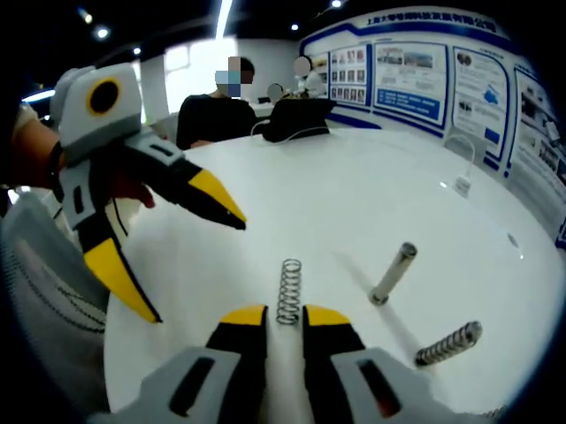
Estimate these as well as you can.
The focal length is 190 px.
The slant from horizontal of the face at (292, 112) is 73°.
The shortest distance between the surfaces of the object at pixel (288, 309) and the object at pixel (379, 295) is 55 mm.
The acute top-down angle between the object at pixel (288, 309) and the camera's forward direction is 7°.
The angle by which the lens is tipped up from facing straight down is 54°.
